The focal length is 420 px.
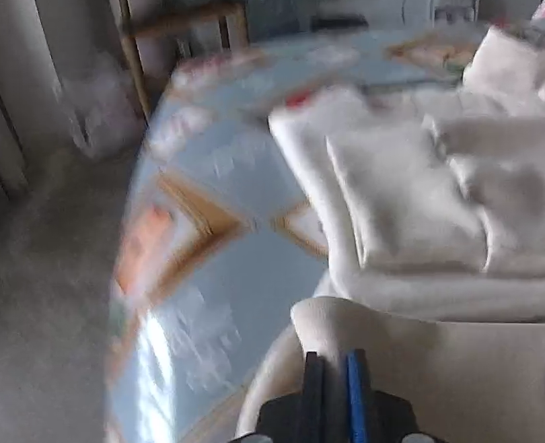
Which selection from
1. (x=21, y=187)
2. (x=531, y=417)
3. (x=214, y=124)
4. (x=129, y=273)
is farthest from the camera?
(x=21, y=187)

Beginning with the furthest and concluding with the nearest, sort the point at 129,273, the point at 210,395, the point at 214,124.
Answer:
1. the point at 214,124
2. the point at 129,273
3. the point at 210,395

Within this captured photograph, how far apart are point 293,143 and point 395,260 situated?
0.130m

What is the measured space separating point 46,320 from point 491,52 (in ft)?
3.109

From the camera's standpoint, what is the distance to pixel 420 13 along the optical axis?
1.648 m

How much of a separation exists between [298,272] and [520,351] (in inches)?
4.55

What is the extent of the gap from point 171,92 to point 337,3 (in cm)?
153.9

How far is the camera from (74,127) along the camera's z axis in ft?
4.236

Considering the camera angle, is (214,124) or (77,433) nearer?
(214,124)

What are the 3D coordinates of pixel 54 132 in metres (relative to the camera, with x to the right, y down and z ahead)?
(-0.832, -0.353, 1.400)

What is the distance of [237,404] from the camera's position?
16.1 cm

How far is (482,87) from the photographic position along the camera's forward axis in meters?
0.322

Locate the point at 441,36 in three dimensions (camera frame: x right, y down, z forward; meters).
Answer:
(0.221, -0.262, 0.496)

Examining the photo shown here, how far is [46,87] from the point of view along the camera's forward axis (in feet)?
4.247

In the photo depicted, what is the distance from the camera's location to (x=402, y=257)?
0.178m

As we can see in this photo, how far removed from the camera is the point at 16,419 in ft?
2.124

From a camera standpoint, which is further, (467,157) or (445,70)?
(445,70)

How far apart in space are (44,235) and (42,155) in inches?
20.72

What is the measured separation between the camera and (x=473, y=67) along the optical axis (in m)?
0.329

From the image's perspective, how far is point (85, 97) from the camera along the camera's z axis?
1278mm

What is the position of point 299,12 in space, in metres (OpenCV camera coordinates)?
(0.088, -0.892, 1.606)

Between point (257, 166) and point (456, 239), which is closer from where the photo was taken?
point (456, 239)

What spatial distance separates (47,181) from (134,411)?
131.8 cm
